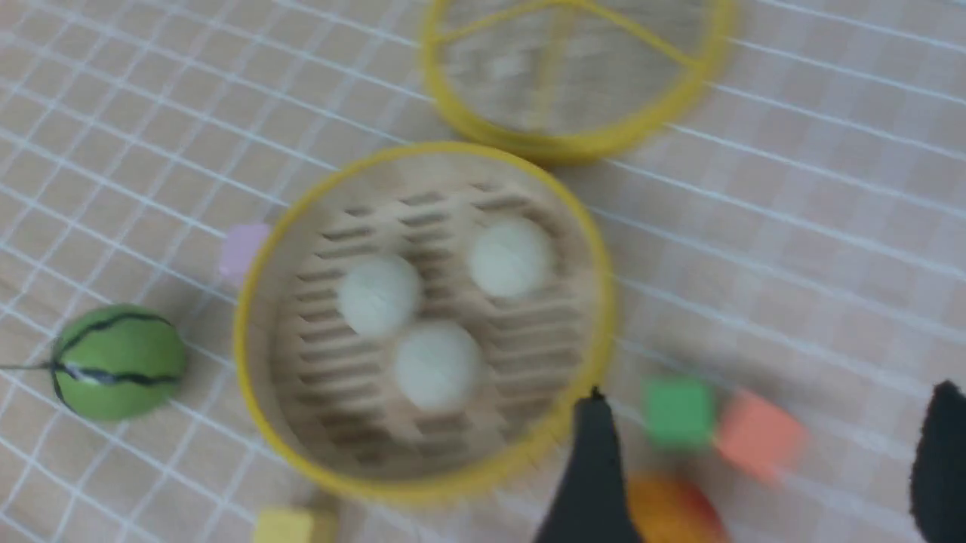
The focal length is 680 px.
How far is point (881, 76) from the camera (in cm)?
45.3
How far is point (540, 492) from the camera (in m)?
0.407
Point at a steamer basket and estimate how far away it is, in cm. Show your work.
Location: (249, 302)
Edge pixels: (252, 417), (599, 231)
Apparent size = sqrt((599 - 252)**2 + (417 - 231)**2) = 394 px
True size ~ 22.2 cm
Distance from the camera = focal length * true size / apparent size = 680 * 22.2 / 394 = 38.3 cm
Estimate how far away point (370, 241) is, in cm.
43.8
